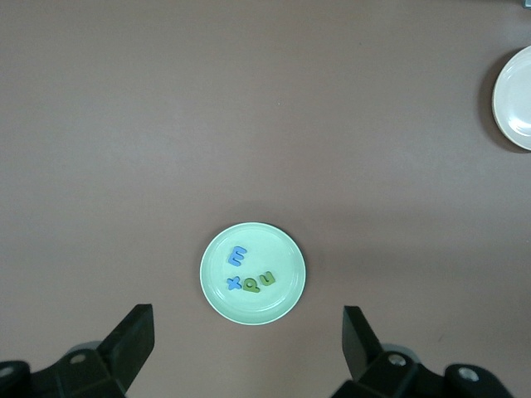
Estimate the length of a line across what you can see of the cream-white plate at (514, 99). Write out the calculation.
Real size ≈ 14.9 cm
Edge pixels: (511, 58), (511, 141)
Apparent size = 141 − 58 = 83 px
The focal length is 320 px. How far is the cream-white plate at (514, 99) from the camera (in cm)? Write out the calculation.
Distance from the camera = focal length × real size / apparent size = 320 × 14.9 / 83 = 57.4 cm
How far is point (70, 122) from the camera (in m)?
0.603
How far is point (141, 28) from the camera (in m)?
0.589
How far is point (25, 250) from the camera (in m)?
0.624
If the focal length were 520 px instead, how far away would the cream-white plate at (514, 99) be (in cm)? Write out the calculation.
Distance from the camera = focal length × real size / apparent size = 520 × 14.9 / 83 = 93.3 cm
